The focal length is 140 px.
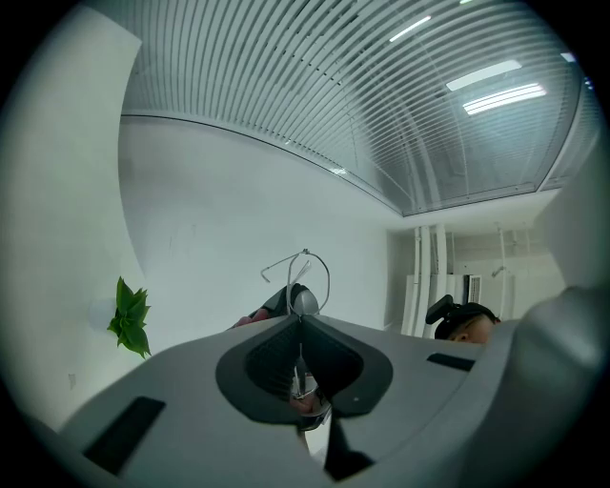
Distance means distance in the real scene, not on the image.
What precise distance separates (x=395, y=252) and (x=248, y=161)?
164.1 centimetres

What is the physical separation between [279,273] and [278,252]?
0.108m

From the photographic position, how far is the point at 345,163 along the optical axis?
53.7cm

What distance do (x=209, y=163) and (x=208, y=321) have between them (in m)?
0.676

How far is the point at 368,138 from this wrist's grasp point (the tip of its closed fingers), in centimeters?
52.8

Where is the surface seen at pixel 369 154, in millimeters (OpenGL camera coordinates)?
(241, 336, -468)

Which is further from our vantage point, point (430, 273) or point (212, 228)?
point (430, 273)

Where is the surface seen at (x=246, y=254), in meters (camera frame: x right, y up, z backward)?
(-0.272, -0.048, -0.633)

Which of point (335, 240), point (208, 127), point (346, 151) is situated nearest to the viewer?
point (208, 127)

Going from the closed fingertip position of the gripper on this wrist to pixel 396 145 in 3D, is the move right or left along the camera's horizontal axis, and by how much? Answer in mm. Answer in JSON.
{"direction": "right", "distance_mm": 309}

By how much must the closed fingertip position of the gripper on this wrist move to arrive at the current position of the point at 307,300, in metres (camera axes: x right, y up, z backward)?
(-0.006, 0.000, -0.019)

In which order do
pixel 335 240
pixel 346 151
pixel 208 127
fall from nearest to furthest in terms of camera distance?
pixel 208 127 < pixel 346 151 < pixel 335 240

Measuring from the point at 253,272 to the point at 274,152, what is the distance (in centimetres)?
51.7

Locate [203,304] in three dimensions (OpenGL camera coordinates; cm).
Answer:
(-43.9, -26.3, -51.7)

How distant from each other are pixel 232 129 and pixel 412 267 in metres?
1.939

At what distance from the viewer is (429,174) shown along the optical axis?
500 millimetres

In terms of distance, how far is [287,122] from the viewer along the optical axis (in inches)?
14.22

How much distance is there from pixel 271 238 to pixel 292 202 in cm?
23.4

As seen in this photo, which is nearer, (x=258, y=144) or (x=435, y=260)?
(x=258, y=144)

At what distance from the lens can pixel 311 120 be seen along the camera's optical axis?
0.349 meters

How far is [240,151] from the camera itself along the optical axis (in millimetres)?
446

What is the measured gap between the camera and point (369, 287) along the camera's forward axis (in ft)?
3.858

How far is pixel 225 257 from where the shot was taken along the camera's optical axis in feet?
1.904

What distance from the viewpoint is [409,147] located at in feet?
1.257

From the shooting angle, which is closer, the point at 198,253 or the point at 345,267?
the point at 198,253

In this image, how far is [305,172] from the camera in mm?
582

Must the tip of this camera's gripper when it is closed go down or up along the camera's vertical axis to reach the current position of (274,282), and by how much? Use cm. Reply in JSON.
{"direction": "down", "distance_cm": 14.5}
